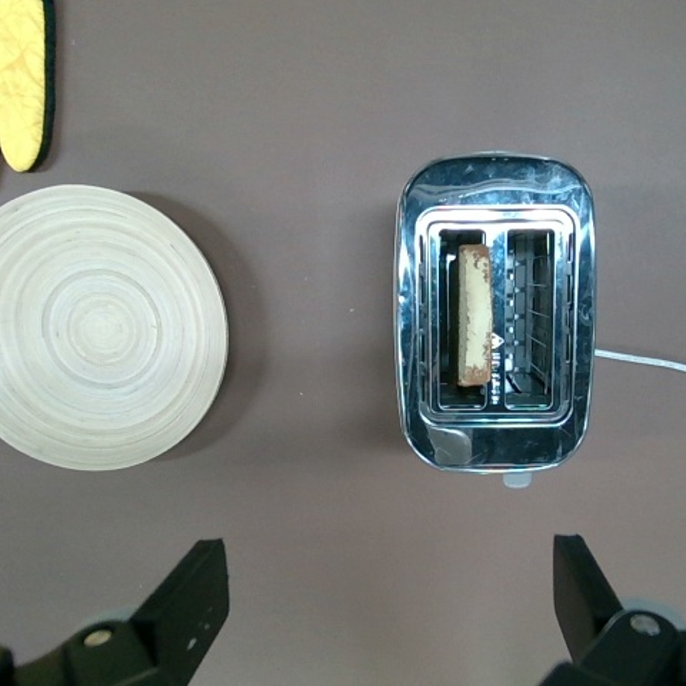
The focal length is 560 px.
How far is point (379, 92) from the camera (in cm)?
57.9
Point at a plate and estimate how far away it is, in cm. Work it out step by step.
Location: (99, 322)
Edges: (97, 187), (97, 469)
Size in pixels = 469 − 187 = 282 px
True size ≈ 30.5 cm
Depth = focal length × true size / size in pixels = 560 × 30.5 / 282 = 60.6 cm
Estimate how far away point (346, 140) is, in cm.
58.6
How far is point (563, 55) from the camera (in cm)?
56.9
